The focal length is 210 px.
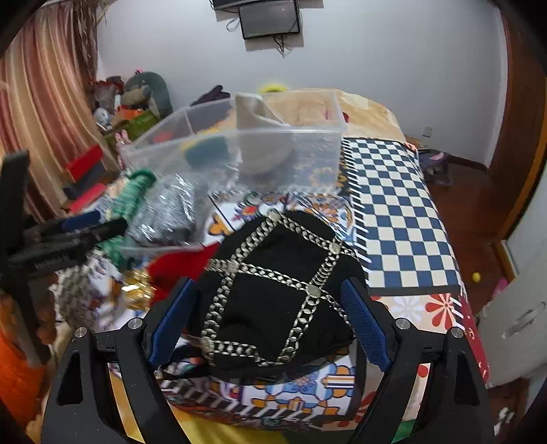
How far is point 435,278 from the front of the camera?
4.89 inches

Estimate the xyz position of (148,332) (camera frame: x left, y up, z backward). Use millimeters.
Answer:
(45, -40, -63)

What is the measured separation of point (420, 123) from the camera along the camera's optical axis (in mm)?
1222

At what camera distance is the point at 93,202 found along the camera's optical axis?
0.708 meters

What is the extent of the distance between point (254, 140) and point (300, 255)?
0.107 metres

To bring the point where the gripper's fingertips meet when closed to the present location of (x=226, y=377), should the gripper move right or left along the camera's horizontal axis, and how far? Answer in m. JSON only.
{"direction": "left", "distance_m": 0.026}

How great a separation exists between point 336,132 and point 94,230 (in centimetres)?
21.9

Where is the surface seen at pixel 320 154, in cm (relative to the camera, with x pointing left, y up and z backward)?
(-4.6, 6.2, -17.0)

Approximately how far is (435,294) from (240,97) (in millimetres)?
221

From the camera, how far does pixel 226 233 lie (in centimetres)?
19.1

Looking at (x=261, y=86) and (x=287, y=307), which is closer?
(x=287, y=307)

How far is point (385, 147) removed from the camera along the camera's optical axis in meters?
0.257

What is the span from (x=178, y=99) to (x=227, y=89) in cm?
45.9

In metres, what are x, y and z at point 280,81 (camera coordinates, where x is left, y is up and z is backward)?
(-0.094, 1.070, -1.286)

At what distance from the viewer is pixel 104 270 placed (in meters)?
0.185

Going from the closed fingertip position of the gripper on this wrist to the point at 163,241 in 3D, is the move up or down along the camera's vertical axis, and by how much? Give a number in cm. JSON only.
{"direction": "up", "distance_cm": 2.4}

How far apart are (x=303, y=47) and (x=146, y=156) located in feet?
4.906

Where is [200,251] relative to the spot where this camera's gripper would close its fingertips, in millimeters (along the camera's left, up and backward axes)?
(55, 16, -34)

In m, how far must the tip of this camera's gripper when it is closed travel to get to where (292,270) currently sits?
0.020

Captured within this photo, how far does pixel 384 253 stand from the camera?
0.494 ft

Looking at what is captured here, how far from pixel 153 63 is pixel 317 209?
200.4 centimetres

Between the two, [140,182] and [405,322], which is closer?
[405,322]

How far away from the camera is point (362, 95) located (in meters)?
1.226

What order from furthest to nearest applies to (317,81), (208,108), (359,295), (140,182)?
(317,81) → (208,108) → (140,182) → (359,295)

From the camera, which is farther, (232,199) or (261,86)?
(261,86)

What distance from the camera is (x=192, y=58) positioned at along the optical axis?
3.913ft

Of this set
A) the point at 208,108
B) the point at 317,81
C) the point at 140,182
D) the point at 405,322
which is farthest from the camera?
the point at 317,81
